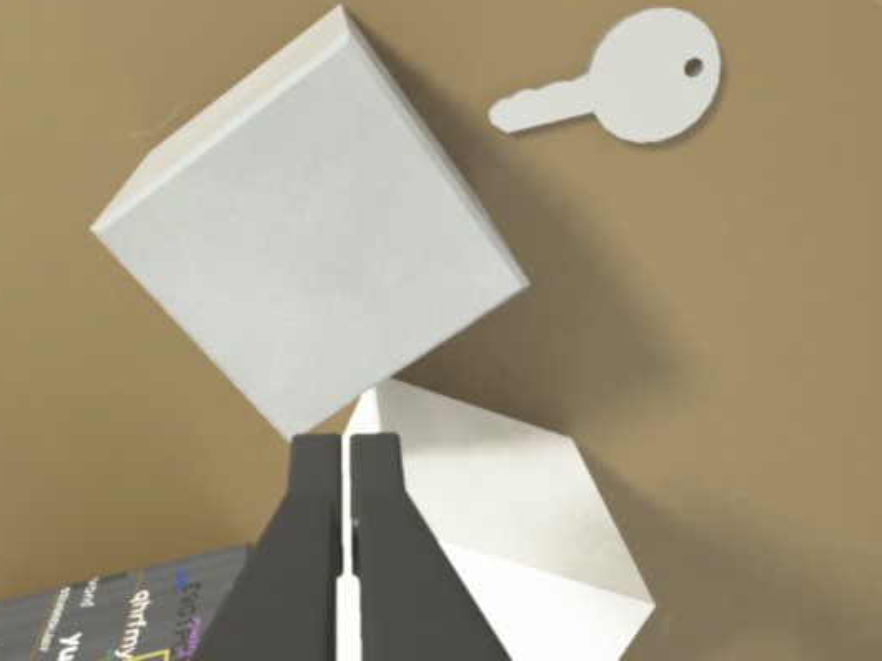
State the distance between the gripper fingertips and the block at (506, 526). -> About 0.067m.
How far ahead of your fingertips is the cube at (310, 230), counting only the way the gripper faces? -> 0.032m or so.
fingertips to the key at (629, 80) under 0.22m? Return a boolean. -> True
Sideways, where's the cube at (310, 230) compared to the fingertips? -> 0.005m to the left or so.
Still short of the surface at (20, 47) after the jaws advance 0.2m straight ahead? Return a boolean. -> False
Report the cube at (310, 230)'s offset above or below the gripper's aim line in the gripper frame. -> Go 0.019m up.
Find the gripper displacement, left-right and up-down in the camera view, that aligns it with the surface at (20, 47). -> That's 0.065m to the left and 0.040m up.
